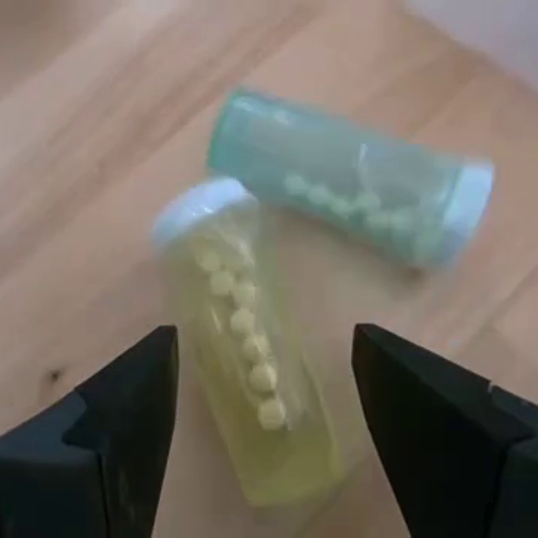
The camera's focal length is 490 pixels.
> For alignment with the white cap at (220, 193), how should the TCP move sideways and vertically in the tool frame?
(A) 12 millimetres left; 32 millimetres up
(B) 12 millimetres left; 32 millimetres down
A
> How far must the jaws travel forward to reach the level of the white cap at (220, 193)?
18 millimetres
